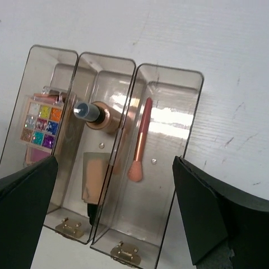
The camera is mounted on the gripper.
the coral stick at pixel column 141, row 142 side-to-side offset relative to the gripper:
Right 0.030 metres.
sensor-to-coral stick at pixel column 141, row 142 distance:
0.305 metres.
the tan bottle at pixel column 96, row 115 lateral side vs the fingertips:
Left.
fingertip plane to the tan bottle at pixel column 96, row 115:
0.097 metres.
